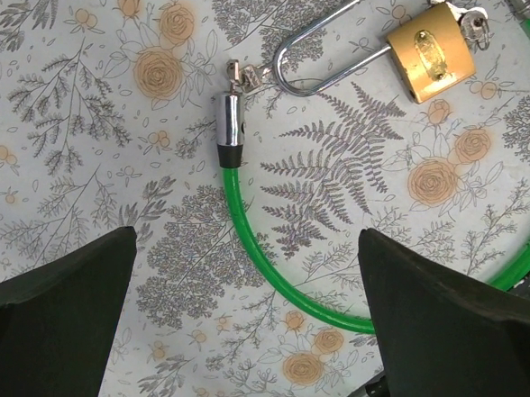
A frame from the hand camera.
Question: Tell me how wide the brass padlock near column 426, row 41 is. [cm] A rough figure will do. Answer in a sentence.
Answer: The brass padlock near column 426, row 41 is roughly 5cm across.

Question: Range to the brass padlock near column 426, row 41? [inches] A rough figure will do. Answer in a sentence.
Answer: Along the camera's viewing axis, the brass padlock near column 426, row 41 is 11in out.

